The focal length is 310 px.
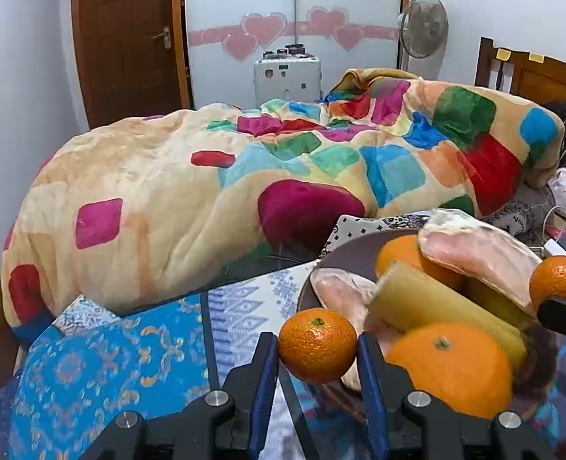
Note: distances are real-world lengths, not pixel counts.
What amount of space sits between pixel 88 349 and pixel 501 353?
11.10 inches

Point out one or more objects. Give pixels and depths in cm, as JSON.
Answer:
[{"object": "small mandarin", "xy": [317, 345], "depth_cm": 10.7}, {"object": "dark plate", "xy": [338, 253], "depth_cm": 24.3}, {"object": "colourful blanket", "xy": [268, 176], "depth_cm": 41.2}, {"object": "banana", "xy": [437, 301], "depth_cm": 14.3}]

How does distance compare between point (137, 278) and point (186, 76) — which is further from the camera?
point (186, 76)

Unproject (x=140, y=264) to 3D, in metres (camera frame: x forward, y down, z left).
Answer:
(0.385, 0.042, 0.196)

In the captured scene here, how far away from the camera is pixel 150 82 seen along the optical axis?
6.865 feet

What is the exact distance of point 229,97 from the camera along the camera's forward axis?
1.813 meters

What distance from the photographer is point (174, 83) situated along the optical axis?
2151mm

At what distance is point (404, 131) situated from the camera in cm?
69.8

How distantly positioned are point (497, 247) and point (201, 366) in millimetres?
216

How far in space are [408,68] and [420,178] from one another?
5.554ft

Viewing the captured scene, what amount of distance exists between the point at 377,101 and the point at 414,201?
19.35 inches

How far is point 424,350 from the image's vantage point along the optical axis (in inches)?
4.31

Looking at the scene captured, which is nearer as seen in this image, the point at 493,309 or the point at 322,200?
the point at 493,309

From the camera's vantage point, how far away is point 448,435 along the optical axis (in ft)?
0.172

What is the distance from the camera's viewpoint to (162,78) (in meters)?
2.099

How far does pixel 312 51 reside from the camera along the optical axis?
174.5 centimetres

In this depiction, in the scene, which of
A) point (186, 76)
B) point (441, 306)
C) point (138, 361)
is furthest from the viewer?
point (186, 76)

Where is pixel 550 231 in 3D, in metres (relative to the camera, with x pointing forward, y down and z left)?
(0.555, -0.018, -0.673)
